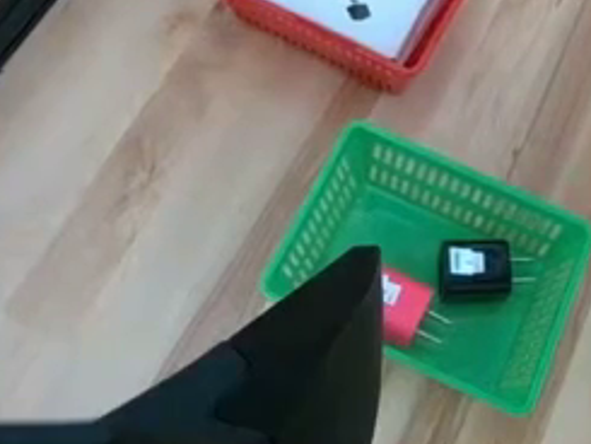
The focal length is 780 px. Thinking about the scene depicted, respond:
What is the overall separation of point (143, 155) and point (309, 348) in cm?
44.4

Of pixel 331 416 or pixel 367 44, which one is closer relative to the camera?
pixel 331 416

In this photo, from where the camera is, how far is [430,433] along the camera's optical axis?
1.443ft

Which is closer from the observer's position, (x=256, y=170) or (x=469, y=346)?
(x=469, y=346)

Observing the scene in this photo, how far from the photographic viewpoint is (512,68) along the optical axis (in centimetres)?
51.2

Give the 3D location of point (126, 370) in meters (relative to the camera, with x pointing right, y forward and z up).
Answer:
(-0.090, 0.463, -0.081)

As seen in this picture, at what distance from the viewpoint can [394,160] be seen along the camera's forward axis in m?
0.451

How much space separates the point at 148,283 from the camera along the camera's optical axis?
47.9cm

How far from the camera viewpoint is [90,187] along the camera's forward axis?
0.501 m

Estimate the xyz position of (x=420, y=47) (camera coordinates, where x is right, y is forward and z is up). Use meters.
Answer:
(0.081, 0.495, 0.113)

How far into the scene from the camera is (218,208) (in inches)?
19.35

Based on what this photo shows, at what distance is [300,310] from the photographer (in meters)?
0.085

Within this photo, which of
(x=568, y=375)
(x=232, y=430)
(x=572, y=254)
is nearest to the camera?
(x=232, y=430)

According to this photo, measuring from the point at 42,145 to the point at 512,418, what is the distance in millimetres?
326

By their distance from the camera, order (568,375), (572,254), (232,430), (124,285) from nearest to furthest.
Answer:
1. (232,430)
2. (572,254)
3. (568,375)
4. (124,285)

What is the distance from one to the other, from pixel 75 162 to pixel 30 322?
0.098 meters

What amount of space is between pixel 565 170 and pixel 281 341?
17.56 inches

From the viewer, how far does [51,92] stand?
523 millimetres

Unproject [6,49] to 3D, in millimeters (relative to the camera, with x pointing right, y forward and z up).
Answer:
(-181, 528, 111)

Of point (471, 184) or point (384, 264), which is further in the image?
point (384, 264)

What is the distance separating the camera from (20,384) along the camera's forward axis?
1.526 ft

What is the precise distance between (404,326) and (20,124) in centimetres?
27.2

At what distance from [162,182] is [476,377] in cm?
22.2
